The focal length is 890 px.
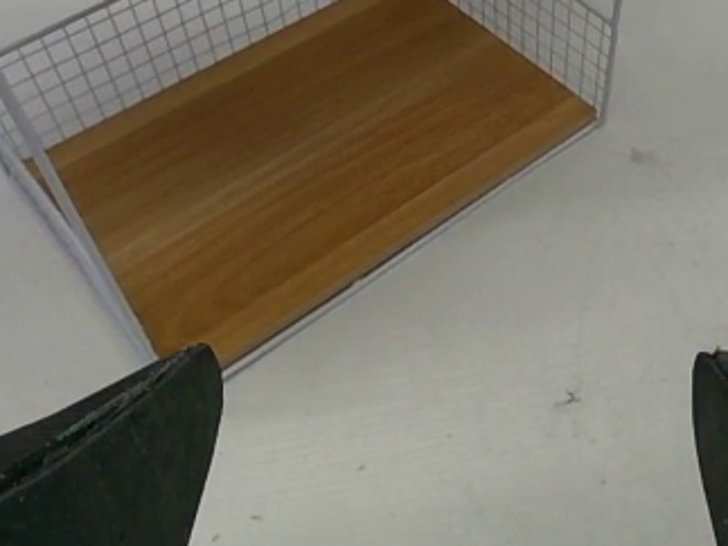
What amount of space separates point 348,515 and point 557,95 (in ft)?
0.926

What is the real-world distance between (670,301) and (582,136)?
12.6 cm

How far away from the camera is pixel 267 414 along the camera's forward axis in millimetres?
445

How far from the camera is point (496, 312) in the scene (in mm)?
465

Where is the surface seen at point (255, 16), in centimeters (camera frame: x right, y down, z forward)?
(-7.1, -17.3, 61.1)

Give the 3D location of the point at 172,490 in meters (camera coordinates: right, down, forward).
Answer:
(-0.027, 0.031, 0.132)

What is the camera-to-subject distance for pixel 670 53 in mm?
565

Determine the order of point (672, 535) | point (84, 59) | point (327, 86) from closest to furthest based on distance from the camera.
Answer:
point (672, 535)
point (327, 86)
point (84, 59)

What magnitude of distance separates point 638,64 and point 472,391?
0.863 ft

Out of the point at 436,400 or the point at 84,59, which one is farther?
the point at 84,59

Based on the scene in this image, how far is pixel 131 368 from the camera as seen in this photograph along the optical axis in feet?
1.528

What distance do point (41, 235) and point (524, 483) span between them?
30.1 centimetres

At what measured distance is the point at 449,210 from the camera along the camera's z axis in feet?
1.627

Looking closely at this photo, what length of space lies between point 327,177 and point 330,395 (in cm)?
13.2

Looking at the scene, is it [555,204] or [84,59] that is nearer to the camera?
[555,204]

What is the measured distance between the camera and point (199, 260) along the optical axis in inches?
19.11

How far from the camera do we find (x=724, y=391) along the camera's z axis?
4.88 inches

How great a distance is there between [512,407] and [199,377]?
309 mm

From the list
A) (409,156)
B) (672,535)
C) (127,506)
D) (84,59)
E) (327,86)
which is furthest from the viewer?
(84,59)

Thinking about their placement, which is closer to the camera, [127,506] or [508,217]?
[127,506]

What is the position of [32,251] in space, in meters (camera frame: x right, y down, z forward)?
(-0.180, -0.012, 0.517)

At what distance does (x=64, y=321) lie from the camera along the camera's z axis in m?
0.487

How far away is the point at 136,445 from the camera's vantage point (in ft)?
0.392
